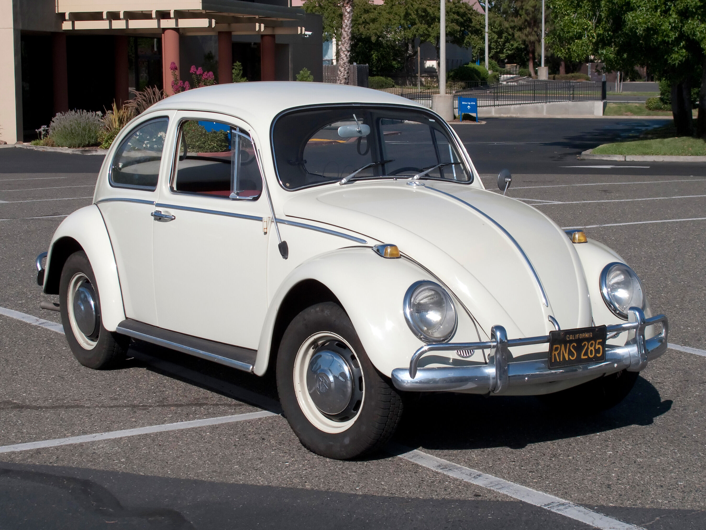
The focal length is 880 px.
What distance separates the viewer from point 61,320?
6.85 metres

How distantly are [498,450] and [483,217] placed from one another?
1205 millimetres

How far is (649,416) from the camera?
4.99 metres

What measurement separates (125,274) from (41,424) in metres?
1.12

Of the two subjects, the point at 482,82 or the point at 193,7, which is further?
the point at 482,82

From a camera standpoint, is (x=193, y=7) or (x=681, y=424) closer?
(x=681, y=424)

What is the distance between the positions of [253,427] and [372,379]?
1056mm

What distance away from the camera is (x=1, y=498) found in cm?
391

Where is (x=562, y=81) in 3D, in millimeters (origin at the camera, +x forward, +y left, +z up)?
(71312, -17013, 14909)

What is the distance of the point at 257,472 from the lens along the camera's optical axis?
13.8 feet

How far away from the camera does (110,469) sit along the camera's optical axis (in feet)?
13.9

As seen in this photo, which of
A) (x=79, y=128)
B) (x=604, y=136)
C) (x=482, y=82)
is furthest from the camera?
(x=482, y=82)

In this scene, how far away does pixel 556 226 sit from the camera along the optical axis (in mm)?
4883

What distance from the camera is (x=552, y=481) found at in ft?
13.4

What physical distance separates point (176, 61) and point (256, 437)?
84.0ft

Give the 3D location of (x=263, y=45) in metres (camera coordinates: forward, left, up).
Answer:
(33.59, 3.41, 8.40)

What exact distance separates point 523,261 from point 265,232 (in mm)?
1397

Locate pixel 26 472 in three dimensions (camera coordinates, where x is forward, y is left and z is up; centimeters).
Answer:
(420, 156, -99)

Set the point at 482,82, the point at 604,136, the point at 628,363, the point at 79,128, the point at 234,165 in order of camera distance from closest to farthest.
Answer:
the point at 628,363, the point at 234,165, the point at 79,128, the point at 604,136, the point at 482,82

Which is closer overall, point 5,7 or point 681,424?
point 681,424

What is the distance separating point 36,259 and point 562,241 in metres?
4.05

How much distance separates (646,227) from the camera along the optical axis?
11258 millimetres

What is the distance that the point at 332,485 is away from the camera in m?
4.03
